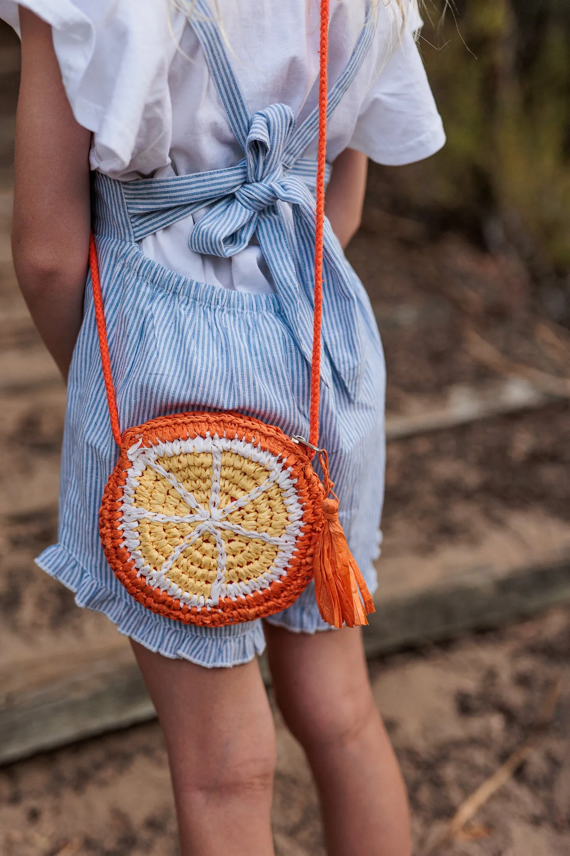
[request] Please tell me how long the orange raffia tassel at (337, 568) is.
[reply] 12.7 cm
[request] What is the true length of the tied fabric knot, not its size in pixels?
[reply] 11.9 cm
[request] In three-dimensional space, how far apart are the orange raffia tassel at (337, 568) and the ruffle sleeve at (400, 110)?
[reply] 38.0 cm
